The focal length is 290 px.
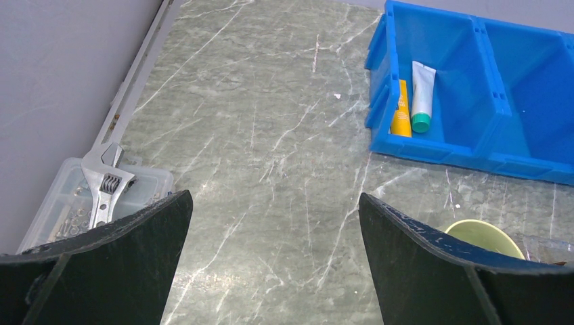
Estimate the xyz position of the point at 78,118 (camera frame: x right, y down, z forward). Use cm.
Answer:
(-30.6, -6.8, 42.6)

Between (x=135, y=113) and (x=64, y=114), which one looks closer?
(x=64, y=114)

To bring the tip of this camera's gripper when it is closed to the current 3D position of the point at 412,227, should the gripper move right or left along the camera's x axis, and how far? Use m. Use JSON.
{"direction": "right", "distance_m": 0.048}

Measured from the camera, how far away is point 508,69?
53.9cm

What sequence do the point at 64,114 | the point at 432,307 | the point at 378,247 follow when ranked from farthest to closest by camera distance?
1. the point at 64,114
2. the point at 378,247
3. the point at 432,307

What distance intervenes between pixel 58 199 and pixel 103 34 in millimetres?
273

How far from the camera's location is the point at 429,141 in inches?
16.41

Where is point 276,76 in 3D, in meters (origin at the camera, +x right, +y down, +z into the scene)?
(-0.017, -0.155, 0.518)

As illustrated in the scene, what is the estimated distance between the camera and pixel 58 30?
37.0 centimetres

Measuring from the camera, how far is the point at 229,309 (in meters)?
0.34

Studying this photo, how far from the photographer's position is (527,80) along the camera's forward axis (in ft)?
1.72

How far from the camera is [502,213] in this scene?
17.28 inches

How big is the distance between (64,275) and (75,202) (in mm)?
340

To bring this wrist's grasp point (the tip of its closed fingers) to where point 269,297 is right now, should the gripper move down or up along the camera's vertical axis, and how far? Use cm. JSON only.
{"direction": "down", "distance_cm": 14.4}

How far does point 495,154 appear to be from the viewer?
41.9 cm

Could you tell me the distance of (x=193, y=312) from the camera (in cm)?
33.8

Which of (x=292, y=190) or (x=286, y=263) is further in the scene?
(x=292, y=190)

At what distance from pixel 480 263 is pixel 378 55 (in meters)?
0.49

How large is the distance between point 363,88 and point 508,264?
49.9 cm

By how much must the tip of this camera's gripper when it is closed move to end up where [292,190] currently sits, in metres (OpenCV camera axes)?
(0.014, 0.020, 0.271)

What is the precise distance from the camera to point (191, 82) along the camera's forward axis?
493mm

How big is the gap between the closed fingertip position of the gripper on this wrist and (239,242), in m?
0.25

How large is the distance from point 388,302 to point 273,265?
28.1 cm

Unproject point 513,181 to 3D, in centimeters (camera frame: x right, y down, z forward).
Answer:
(36.8, 2.7, 46.8)

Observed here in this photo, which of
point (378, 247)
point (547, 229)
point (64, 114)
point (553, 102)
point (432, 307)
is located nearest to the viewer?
point (432, 307)

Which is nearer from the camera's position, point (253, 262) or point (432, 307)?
point (432, 307)

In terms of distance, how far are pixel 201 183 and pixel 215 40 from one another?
0.29 metres
